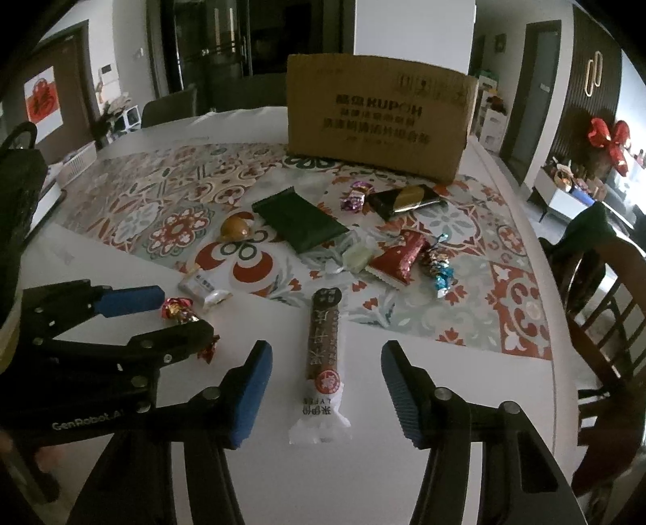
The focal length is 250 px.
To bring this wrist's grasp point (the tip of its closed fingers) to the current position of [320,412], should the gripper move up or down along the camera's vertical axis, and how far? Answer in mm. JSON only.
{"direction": "down", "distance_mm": 32}

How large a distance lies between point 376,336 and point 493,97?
12.707ft

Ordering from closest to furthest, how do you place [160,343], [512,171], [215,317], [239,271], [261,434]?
1. [160,343]
2. [261,434]
3. [215,317]
4. [239,271]
5. [512,171]

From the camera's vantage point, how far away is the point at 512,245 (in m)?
0.220

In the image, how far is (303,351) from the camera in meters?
0.152

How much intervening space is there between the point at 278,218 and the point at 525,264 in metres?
0.259

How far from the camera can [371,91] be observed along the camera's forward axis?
0.734 feet

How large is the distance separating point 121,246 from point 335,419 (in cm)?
28.9

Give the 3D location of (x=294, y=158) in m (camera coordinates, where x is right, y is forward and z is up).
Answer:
(-0.047, 0.327, 0.171)

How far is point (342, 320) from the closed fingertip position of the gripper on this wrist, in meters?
0.040

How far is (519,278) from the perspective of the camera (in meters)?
0.190

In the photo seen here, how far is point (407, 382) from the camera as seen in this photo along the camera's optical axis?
3.13 inches

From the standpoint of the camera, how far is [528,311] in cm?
16.6

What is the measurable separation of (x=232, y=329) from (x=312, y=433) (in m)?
0.088

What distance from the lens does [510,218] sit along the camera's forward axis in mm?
252

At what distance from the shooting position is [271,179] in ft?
0.947

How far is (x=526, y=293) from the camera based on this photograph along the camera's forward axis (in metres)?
0.179

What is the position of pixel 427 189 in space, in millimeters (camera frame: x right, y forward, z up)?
(114, 256, 101)

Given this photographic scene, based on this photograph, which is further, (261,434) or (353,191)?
(353,191)

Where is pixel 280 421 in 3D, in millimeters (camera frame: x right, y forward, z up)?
(-27, 124, -82)

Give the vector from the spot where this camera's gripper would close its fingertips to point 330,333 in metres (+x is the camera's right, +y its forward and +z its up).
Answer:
(0.001, 0.013, 0.004)

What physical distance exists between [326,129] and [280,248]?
0.182m

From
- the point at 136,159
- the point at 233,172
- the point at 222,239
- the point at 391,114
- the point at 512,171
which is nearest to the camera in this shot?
the point at 222,239

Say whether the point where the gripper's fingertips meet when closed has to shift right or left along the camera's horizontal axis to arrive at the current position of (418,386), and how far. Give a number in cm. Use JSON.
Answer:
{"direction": "right", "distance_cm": 3.0}

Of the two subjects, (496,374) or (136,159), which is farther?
(136,159)

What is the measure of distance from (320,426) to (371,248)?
148mm

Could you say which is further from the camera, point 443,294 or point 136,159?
point 136,159
